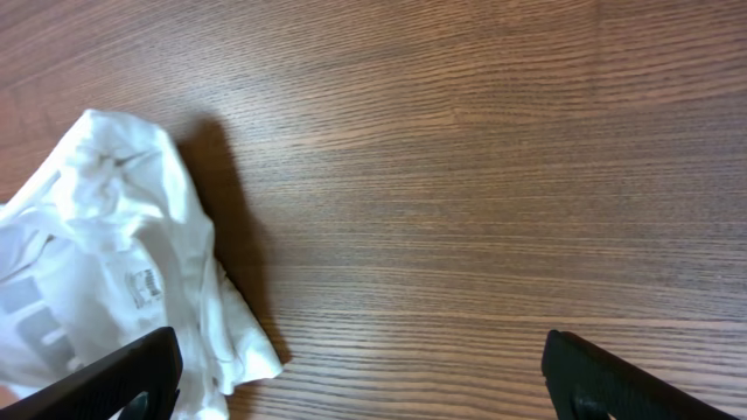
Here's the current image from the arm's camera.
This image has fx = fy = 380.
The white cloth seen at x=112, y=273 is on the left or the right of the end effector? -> Left.
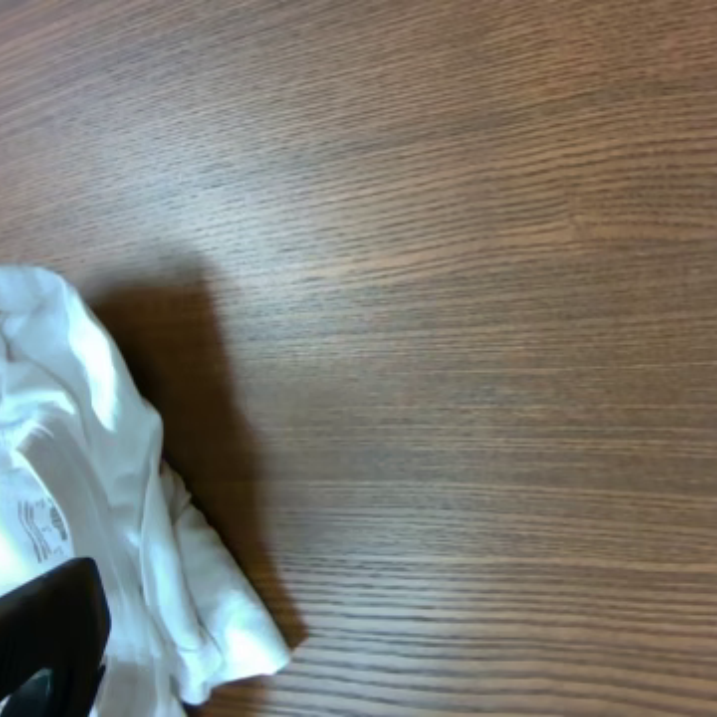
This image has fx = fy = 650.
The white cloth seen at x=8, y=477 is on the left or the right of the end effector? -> Left.
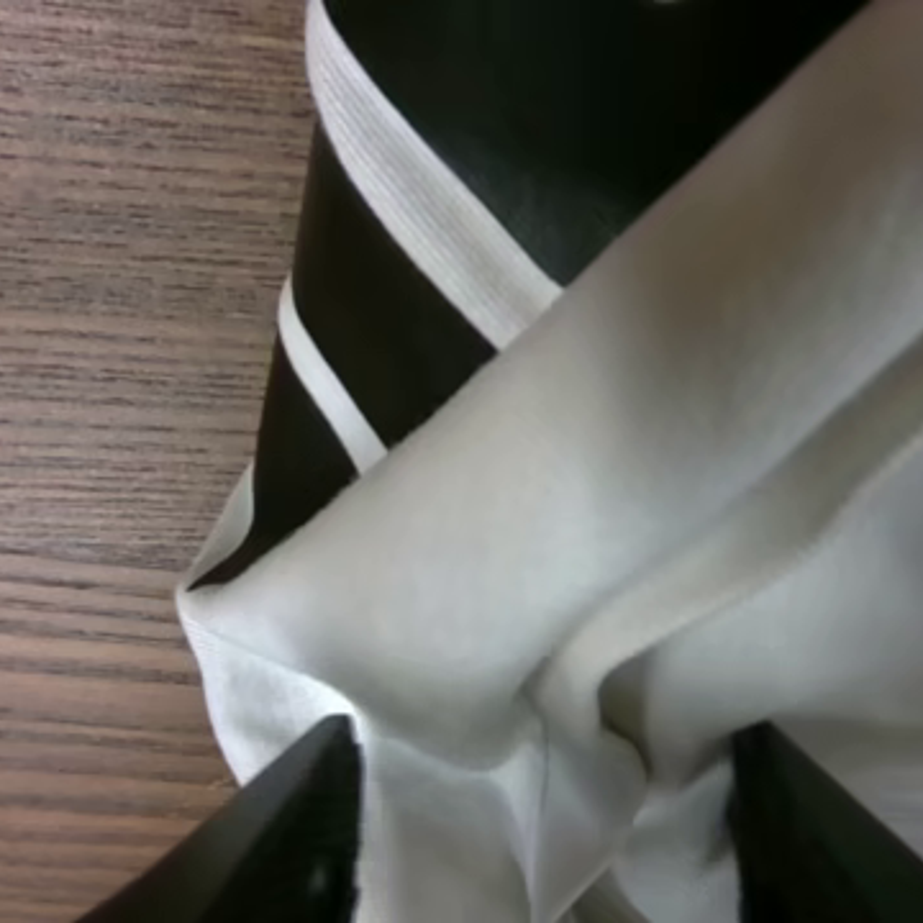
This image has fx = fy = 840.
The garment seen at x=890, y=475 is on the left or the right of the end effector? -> Right.
